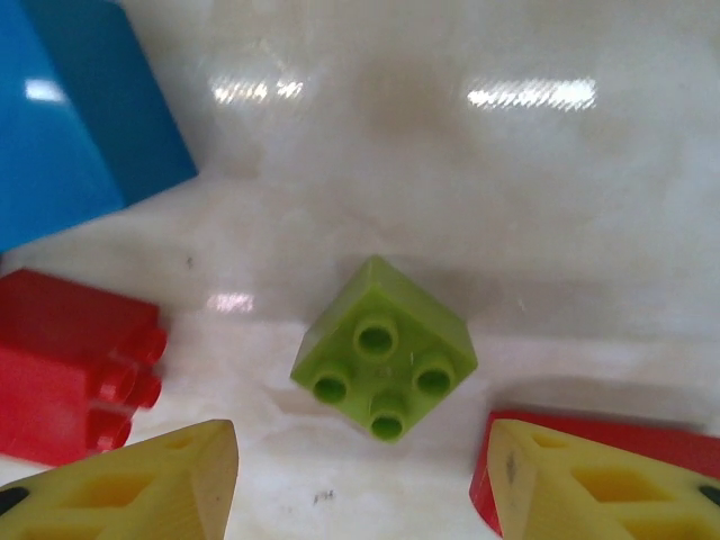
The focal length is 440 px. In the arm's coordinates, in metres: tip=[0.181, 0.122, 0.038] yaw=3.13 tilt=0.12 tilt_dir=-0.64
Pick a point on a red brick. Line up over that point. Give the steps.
Red brick: pixel (73, 366)
Going straight down, the gripper lands at: (367, 409)
Gap right in the image ≈ -0.062 m
Gap up in the image ≈ 0.015 m
Image right, in the arm's axes = (cos(yaw), sin(yaw)) = (cos(3.13), sin(3.13)) = (-1.000, 0.012)
Image up, in the arm's axes = (-sin(yaw), cos(yaw)) = (-0.012, -1.000)
Move = gap right × image right + gap up × image up = -0.062 × (-1.000, 0.012) + 0.015 × (-0.012, -1.000) = (0.062, -0.016) m
Goal = tip + move = (0.181, 0.122) + (0.062, -0.016) = (0.243, 0.106) m
Distance to move = √(0.062² + (-0.016)²) = 0.064 m
Lined up to begin with (within 0.02 m)? 0.064 ≥ 0.02, so no
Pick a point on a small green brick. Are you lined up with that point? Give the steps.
Small green brick: pixel (385, 362)
Going straight down, the gripper lands at: (367, 409)
Gap right in the image ≈ 0.004 m
Gap up in the image ≈ 0.011 m
Image right, in the arm's axes = (cos(yaw), sin(yaw)) = (cos(3.13), sin(3.13)) = (-1.000, 0.012)
Image up, in the arm's axes = (-sin(yaw), cos(yaw)) = (-0.012, -1.000)
Move = gap right × image right + gap up × image up = 0.004 × (-1.000, 0.012) + 0.011 × (-0.012, -1.000) = (-0.004, -0.011) m
Goal = tip + move = (0.181, 0.122) + (-0.004, -0.011) = (0.177, 0.111) m
Distance to move = √((-0.004)² + (-0.011)²) = 0.012 m
Lined up (within 0.02 m)? 0.012 < 0.02, so yes
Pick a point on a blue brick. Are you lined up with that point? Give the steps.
Blue brick: pixel (68, 124)
Going straight down, the gripper lands at: (367, 409)
Gap right in the image ≈ -0.048 m
Gap up in the image ≈ 0.064 m
Image right, in the arm's axes = (cos(yaw), sin(yaw)) = (cos(3.13), sin(3.13)) = (-1.000, 0.012)
Image up, in the arm's axes = (-sin(yaw), cos(yaw)) = (-0.012, -1.000)
Move = gap right × image right + gap up × image up = -0.048 × (-1.000, 0.012) + 0.064 × (-0.012, -1.000) = (0.047, -0.065) m
Goal = tip + move = (0.181, 0.122) + (0.047, -0.065) = (0.228, 0.057) m
Distance to move = √(0.047² + (-0.065)²) = 0.080 m
Lined up (within 0.02 m)? 0.080 ≥ 0.02, so no
